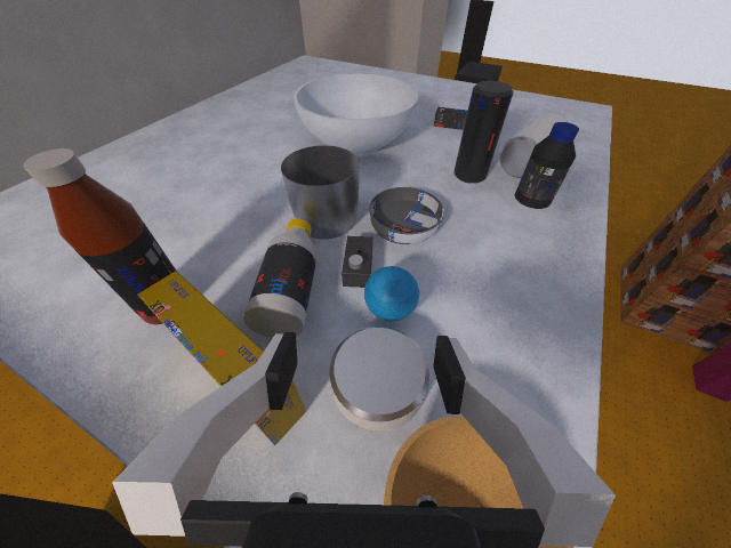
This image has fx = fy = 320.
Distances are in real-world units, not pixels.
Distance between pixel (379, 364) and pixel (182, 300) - 7 inches
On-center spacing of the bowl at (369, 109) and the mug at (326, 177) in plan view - 9 inches
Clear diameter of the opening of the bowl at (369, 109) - 8 inches
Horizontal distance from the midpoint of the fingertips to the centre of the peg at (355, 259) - 6 inches
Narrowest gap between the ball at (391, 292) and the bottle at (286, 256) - 2 inches
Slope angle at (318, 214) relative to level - 86°
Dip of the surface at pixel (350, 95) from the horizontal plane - 62°
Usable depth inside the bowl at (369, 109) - 3 inches
